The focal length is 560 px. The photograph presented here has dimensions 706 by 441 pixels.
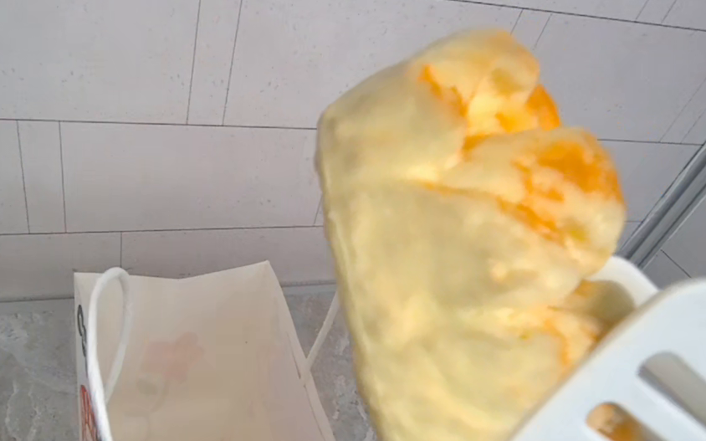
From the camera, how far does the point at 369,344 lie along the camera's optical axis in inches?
4.20

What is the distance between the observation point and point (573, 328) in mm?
102

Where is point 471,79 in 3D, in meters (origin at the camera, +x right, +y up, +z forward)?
(0.019, 0.022, 0.107)

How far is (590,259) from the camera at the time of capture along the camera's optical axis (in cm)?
10.2

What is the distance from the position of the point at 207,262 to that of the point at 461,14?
0.368m

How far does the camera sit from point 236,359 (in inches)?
13.92

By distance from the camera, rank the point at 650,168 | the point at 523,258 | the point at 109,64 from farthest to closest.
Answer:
the point at 650,168 → the point at 109,64 → the point at 523,258

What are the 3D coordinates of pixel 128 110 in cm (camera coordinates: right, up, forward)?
(-21.7, 9.7, 52.6)

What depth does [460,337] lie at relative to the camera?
0.100 meters

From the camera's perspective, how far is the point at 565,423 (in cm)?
10.1

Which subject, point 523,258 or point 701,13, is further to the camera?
point 701,13

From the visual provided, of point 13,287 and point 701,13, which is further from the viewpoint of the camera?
point 701,13

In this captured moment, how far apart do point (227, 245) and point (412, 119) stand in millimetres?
588

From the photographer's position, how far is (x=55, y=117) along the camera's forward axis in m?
0.498

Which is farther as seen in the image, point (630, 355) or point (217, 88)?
point (217, 88)

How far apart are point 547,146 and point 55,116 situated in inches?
19.82

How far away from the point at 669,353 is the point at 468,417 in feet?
0.108

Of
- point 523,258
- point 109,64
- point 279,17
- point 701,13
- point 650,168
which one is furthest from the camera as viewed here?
point 650,168

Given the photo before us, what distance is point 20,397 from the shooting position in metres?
0.473

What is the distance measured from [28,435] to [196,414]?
20.1cm

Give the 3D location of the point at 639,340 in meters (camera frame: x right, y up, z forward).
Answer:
(0.045, -0.019, 0.100)

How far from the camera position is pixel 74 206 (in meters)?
0.553

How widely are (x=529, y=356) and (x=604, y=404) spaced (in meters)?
0.019
